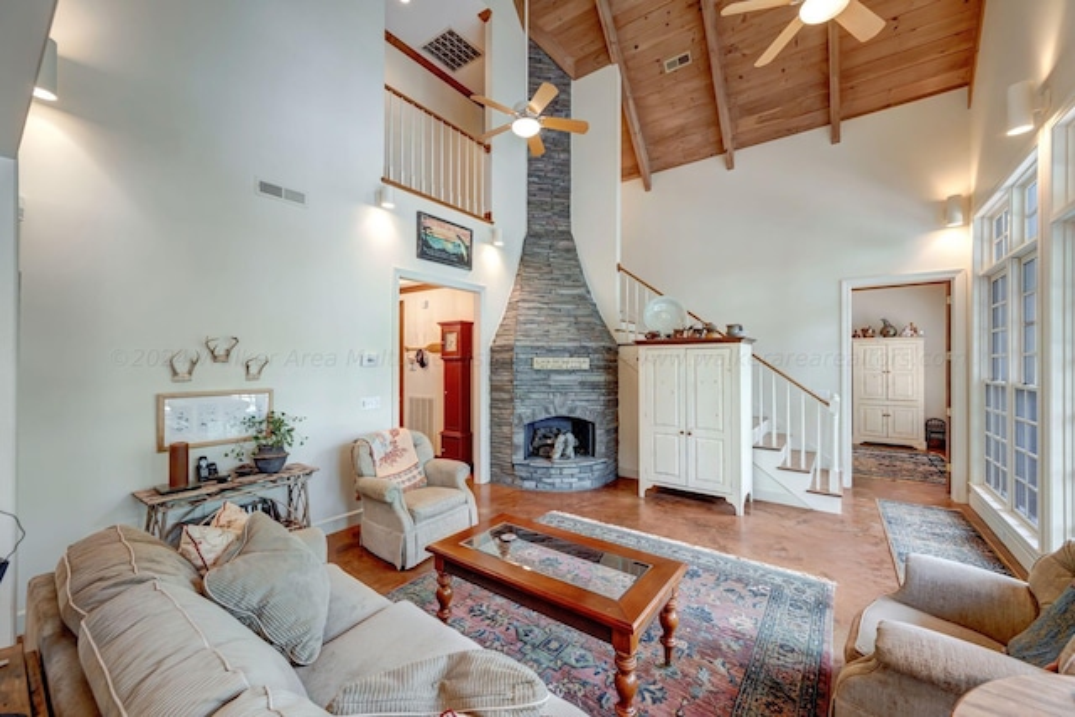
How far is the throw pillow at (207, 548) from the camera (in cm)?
157.7
